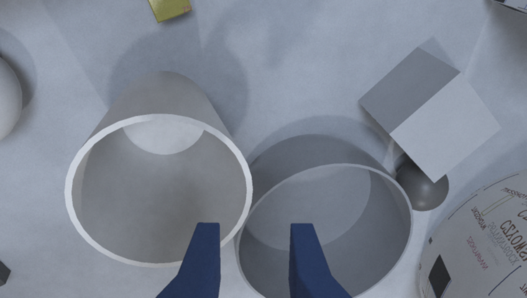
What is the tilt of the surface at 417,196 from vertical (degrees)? around 55°
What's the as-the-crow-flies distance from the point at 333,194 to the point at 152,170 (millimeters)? around 143 mm
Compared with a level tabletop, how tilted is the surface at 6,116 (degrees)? around 64°
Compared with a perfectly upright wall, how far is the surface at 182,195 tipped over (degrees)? around 8°
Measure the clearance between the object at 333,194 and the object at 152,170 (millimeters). around 26 mm
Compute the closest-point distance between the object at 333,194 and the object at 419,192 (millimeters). around 7 mm
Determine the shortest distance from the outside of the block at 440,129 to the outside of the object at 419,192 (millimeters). around 9 mm
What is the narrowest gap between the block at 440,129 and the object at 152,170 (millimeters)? around 97 mm
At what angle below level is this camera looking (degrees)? around 60°
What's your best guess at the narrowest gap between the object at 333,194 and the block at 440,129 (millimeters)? around 17 mm
